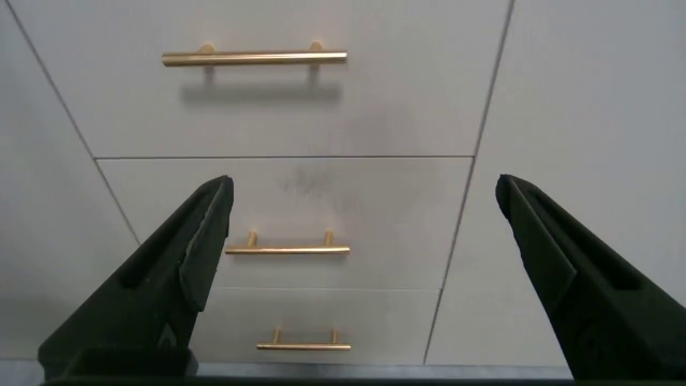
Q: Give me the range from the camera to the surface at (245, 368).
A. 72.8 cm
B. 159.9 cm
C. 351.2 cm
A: A
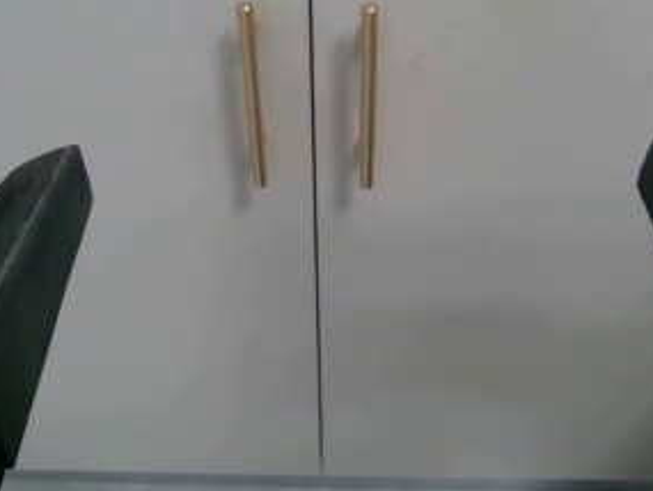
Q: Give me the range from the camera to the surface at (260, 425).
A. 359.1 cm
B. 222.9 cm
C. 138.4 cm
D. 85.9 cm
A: D
